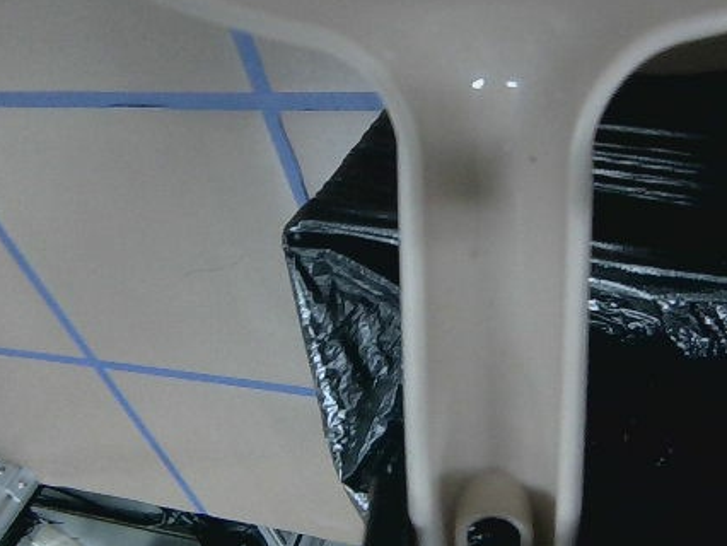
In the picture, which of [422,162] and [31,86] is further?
[31,86]

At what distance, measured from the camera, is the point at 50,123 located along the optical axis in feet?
1.447

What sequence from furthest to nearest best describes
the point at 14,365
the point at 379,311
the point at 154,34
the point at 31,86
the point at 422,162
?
the point at 14,365, the point at 31,86, the point at 154,34, the point at 379,311, the point at 422,162

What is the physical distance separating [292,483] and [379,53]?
22.72 inches

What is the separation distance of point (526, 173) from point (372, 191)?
14.3cm

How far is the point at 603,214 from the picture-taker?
249mm

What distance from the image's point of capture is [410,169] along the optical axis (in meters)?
0.132

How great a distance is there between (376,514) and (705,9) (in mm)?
109

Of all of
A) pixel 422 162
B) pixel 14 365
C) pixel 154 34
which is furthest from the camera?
pixel 14 365

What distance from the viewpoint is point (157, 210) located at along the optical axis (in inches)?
18.27

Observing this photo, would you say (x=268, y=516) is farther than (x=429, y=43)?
Yes

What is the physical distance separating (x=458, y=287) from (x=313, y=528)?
24.62 inches

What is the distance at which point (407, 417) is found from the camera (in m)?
0.141

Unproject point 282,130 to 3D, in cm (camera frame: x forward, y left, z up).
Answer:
(38.5, 3.9, 6.9)

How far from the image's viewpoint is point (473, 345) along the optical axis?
140mm

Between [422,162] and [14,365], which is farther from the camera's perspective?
[14,365]

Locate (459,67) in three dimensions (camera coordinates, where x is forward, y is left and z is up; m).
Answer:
(0.136, -0.017, 0.036)

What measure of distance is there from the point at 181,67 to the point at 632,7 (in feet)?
0.905

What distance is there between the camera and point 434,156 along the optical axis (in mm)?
133

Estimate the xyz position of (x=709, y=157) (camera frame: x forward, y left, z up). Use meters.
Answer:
(0.256, -0.116, 0.039)

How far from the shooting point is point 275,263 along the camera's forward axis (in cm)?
46.2

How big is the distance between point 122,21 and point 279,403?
0.985 ft

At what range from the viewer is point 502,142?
0.441ft
